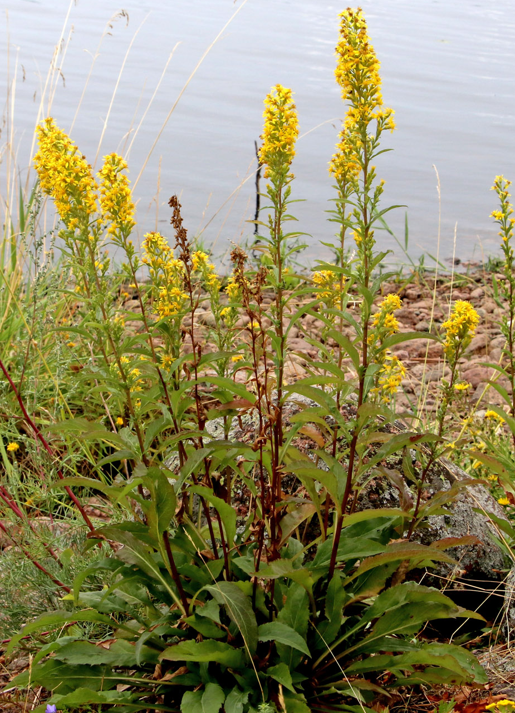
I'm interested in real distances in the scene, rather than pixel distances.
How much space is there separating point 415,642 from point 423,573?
501 mm

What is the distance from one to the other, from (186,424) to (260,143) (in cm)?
930

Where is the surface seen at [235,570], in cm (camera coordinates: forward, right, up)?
(234, -7, -68)

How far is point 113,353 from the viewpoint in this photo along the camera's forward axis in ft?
8.17

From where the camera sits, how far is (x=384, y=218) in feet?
28.0

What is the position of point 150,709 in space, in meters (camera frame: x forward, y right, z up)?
(2.27, -0.33, -1.09)

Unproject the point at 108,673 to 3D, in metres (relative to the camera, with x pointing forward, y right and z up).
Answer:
(2.18, -0.44, -0.94)

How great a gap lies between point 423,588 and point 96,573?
110cm

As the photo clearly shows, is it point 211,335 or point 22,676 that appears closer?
point 22,676

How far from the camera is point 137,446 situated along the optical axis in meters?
2.16

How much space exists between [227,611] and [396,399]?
2729 millimetres

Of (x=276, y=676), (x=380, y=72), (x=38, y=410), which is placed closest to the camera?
(x=276, y=676)

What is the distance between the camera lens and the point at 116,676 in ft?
7.13

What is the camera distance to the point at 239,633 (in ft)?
7.18

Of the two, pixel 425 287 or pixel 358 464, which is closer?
pixel 358 464

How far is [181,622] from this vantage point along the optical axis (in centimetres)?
226

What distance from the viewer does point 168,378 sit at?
7.07ft

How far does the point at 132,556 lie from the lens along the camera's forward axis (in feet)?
7.25

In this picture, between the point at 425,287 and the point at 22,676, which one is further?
the point at 425,287

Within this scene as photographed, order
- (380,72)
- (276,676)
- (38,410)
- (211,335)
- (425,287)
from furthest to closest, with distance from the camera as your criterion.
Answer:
(380,72) > (425,287) > (38,410) > (211,335) > (276,676)

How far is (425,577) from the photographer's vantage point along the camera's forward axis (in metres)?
2.80

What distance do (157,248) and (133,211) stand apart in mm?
182

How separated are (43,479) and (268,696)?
1441 mm
